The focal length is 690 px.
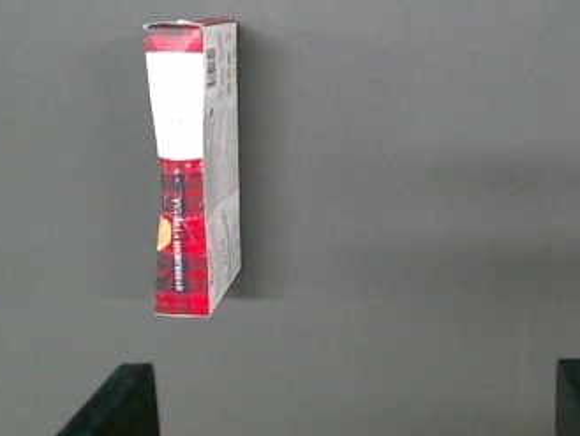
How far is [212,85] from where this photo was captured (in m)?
0.475

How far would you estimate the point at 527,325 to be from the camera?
56.5 cm

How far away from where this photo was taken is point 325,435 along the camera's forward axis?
620mm

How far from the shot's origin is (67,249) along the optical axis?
0.604 m

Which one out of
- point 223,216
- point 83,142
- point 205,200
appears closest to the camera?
point 205,200

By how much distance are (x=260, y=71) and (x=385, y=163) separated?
0.122 meters

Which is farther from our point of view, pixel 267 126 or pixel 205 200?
pixel 267 126

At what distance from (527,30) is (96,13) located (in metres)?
0.333

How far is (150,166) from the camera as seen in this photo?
57.3 centimetres

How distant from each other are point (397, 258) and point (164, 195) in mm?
196

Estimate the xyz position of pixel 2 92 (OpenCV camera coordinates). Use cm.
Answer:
(-22.3, -10.0, 57.1)

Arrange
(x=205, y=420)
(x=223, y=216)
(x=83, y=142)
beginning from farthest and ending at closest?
(x=205, y=420) → (x=83, y=142) → (x=223, y=216)

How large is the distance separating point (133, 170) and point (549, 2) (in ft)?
1.165

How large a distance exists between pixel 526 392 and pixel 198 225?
31.8 cm

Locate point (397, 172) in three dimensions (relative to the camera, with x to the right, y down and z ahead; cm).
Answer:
(8.7, -3.7, 54.5)

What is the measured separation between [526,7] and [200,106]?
25.5 cm

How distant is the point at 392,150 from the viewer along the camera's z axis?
0.541 metres

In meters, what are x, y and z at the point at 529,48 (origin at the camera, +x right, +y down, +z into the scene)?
(0.185, -0.130, 0.500)

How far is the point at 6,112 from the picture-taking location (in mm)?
575

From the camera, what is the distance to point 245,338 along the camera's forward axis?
0.604m

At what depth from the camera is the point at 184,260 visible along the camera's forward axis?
489mm

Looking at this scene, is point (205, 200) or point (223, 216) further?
point (223, 216)

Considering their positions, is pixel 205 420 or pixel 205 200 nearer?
pixel 205 200
